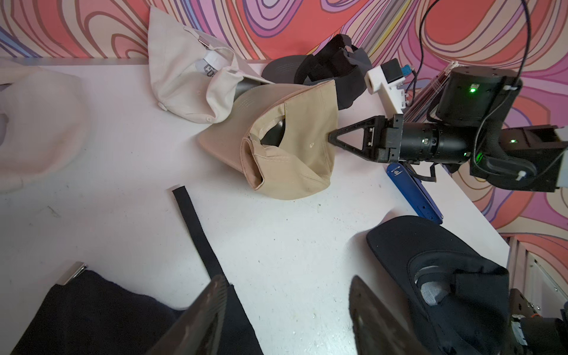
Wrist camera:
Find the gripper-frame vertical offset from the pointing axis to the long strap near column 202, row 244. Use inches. 3.7 inches down
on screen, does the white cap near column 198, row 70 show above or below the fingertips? above
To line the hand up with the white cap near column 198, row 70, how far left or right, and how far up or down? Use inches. 6.3 inches to the left, then 3.2 inches up
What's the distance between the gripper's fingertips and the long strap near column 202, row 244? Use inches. 7.2 inches
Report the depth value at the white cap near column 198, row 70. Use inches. 14.5 inches
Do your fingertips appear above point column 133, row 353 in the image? yes
